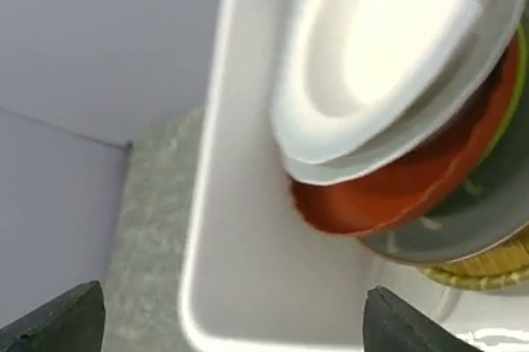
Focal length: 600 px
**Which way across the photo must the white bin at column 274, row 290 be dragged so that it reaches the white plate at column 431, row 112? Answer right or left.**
right

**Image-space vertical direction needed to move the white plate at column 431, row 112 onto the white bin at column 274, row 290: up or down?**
down

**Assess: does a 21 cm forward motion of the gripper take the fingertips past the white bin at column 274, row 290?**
yep

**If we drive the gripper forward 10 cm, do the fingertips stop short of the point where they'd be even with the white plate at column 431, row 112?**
yep

